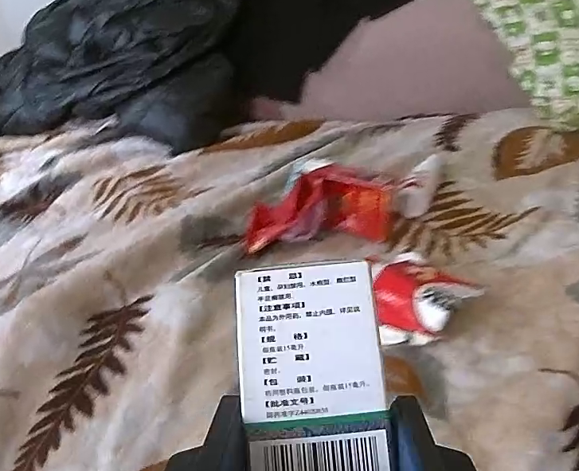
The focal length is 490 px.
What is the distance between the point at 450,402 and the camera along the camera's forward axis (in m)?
0.278

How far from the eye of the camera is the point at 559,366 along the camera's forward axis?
0.907 ft

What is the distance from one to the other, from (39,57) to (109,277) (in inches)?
18.68

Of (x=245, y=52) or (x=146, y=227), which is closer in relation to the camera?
(x=146, y=227)

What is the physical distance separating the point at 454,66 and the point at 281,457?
0.652m

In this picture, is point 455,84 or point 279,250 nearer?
point 279,250

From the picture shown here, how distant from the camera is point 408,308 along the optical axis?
31.9 centimetres

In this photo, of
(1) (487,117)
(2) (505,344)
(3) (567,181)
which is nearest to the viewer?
(2) (505,344)

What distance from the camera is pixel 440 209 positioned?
448mm

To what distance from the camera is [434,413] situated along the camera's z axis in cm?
27.3

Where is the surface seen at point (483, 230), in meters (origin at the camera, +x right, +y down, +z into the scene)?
(0.174, -0.007, 0.419)

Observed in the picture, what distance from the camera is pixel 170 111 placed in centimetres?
60.8

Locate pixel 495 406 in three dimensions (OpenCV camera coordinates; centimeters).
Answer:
(12.5, 10.2, 26.5)

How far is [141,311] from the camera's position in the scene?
1.272ft

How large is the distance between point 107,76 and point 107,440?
1.658 ft

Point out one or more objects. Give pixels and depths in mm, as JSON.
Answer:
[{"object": "small white tube", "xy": [426, 183], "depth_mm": 444}, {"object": "leaf-print blanket", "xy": [4, 359], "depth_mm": 334}, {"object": "black jacket", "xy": [115, 48], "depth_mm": 627}, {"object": "red carton", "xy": [322, 211], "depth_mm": 421}, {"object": "white box", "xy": [314, 390], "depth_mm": 108}, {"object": "crumpled red wrapper", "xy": [422, 299], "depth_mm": 317}]

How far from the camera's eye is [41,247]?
0.516m

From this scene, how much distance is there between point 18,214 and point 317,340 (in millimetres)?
618
